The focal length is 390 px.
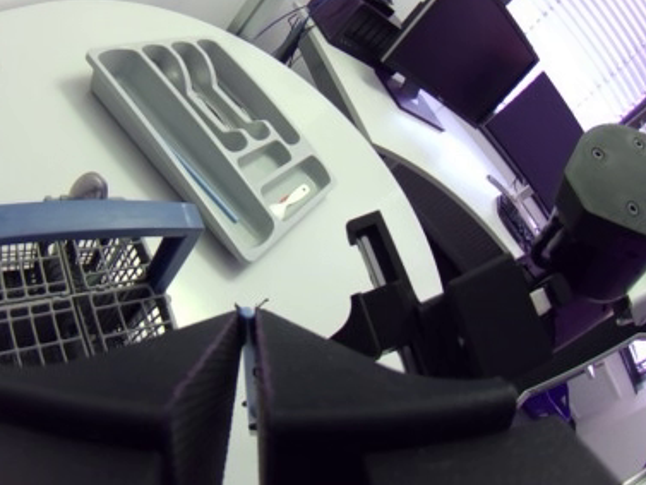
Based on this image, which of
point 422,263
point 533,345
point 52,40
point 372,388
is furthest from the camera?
point 422,263

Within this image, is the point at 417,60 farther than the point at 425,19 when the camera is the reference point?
Yes

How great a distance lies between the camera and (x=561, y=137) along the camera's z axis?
4.793 feet

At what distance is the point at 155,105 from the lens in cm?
49.1

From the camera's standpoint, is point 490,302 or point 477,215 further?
point 477,215

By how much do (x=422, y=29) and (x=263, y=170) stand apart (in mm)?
821

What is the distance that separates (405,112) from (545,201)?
33.84 inches

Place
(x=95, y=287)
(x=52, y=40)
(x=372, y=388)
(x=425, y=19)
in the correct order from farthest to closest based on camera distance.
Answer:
(x=425, y=19) → (x=52, y=40) → (x=95, y=287) → (x=372, y=388)

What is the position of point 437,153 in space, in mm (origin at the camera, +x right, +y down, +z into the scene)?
(414, -306, 1312)

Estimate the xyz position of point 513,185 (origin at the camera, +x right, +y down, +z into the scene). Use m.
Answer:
(1.068, -0.291, 1.964)

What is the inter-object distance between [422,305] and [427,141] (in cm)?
123.9

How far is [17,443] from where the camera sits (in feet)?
0.105

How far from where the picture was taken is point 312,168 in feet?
2.167

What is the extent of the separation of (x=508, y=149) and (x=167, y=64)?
1.503 metres

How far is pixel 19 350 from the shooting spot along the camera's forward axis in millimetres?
166

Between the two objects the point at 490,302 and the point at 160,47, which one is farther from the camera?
the point at 160,47

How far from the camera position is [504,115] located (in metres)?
1.504

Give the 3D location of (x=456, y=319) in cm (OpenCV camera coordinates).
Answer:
(4.6, 2.7, 12.7)

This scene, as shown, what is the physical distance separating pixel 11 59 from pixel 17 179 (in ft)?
0.726

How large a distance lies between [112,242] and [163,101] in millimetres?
321

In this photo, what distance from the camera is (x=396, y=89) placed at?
4.455 feet

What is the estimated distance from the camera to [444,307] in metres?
0.159

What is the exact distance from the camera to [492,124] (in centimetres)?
153.8
